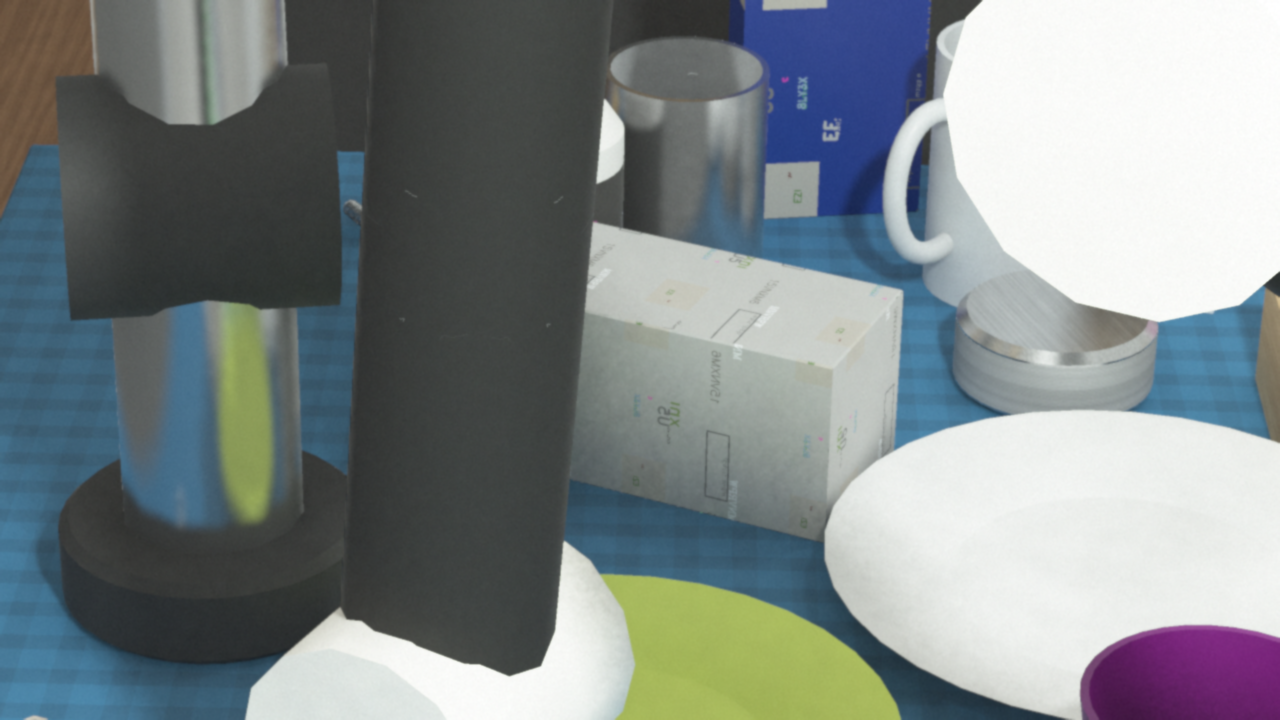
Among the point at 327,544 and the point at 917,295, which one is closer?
the point at 327,544

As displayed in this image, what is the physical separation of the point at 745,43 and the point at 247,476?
406 mm

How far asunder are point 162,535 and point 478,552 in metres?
0.34

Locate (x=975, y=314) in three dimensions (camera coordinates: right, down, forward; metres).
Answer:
(0.141, -0.019, 1.464)

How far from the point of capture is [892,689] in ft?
4.18

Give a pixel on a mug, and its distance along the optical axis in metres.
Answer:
[693, 140], 1.490 metres

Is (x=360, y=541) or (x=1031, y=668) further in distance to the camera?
(x=1031, y=668)

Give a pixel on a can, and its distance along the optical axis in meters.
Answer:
(1049, 350), 1.437 meters

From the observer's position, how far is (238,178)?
120.9 centimetres

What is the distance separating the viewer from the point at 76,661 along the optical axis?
1.28 metres

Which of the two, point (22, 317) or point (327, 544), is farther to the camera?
point (22, 317)

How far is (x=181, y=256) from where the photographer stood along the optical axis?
1.21 metres

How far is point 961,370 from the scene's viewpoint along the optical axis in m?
1.47

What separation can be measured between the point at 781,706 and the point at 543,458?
1.025 ft

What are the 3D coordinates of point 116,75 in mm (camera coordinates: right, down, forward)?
(-184, -100, 1219)

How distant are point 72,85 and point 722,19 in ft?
2.42

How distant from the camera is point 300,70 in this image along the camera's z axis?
4.067 ft

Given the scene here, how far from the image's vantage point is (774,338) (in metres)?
1.35

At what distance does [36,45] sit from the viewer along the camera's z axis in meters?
3.57
